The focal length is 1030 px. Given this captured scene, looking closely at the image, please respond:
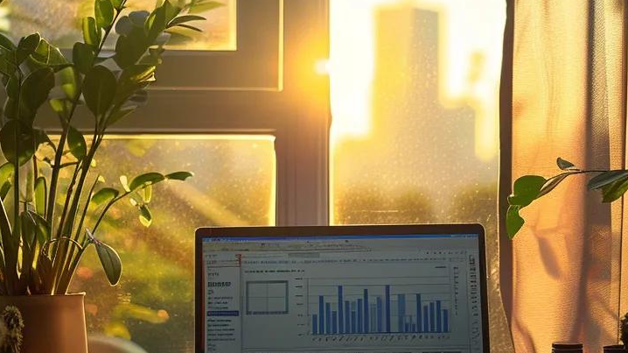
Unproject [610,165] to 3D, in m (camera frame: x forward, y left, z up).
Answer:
(1.85, -0.53, 0.02)

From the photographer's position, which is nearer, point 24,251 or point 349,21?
point 24,251

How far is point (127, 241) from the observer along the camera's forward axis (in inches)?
82.3

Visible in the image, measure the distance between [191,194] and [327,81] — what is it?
36cm

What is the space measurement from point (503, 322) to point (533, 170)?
37cm

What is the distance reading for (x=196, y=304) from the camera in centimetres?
171

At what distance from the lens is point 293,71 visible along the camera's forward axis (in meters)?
2.08

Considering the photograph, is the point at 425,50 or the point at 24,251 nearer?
the point at 24,251

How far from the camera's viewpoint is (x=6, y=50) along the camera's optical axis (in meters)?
1.74

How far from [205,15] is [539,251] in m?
0.82

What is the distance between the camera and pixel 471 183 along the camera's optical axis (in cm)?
207

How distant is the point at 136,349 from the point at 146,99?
1.69 feet

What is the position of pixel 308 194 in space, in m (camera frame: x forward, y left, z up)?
(2.06, 0.01, -0.03)

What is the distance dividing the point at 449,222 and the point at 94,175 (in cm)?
73

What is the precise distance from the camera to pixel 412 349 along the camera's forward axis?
1.69m

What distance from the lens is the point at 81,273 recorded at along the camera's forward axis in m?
2.10

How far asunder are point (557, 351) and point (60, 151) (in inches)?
35.9

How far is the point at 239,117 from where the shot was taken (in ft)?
6.83

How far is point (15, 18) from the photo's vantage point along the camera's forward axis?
2.12 metres

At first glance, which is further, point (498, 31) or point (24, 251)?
point (498, 31)

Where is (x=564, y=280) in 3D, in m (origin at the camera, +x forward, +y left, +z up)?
(1.84, -0.45, -0.19)
